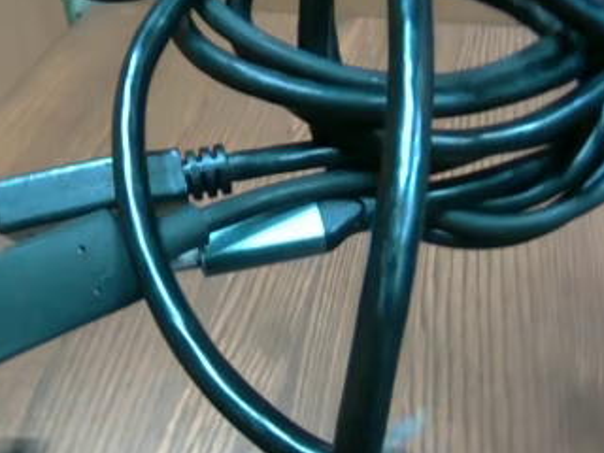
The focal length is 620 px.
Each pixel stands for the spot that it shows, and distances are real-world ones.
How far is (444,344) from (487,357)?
3.2 cm

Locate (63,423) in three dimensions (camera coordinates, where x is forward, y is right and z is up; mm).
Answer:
(439, -181, -150)

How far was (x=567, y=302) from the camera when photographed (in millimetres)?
522

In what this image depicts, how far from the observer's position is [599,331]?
0.504 metres

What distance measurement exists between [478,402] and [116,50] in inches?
24.95

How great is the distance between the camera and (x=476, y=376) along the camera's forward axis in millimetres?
474

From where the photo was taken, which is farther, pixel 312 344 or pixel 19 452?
pixel 312 344

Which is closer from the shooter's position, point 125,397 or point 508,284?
point 125,397

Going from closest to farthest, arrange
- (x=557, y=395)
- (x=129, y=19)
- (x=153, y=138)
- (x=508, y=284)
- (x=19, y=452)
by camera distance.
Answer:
(x=19, y=452)
(x=557, y=395)
(x=508, y=284)
(x=153, y=138)
(x=129, y=19)

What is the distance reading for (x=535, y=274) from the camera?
1.779ft

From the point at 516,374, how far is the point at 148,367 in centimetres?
27.9

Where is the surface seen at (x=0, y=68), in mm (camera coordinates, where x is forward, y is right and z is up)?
(724, -373, 197)

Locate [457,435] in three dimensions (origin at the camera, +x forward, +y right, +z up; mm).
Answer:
(441, 107, -146)

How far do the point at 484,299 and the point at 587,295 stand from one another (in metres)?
0.081

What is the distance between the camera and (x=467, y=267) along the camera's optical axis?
547mm

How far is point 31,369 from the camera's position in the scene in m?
0.471

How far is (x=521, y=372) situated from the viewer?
0.477 meters

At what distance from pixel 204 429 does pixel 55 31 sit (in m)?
0.633

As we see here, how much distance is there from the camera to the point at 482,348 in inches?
19.33

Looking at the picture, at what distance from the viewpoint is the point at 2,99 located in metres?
0.736

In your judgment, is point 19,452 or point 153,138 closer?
point 19,452

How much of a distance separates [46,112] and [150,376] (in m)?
0.408

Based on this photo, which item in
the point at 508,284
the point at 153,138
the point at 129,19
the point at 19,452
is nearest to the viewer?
the point at 19,452
